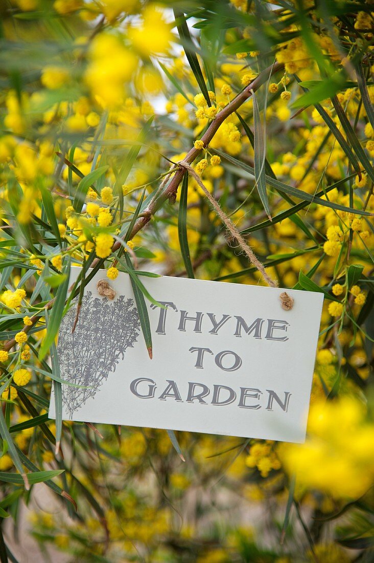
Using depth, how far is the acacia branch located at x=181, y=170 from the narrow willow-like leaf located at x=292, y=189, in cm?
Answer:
approx 7.3 centimetres
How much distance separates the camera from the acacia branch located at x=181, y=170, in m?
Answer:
It's roughly 0.384 metres from the lens.
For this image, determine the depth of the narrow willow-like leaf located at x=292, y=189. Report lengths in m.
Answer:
0.386 metres or so.
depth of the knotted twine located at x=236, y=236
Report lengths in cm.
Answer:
Depth: 36.8 centimetres.
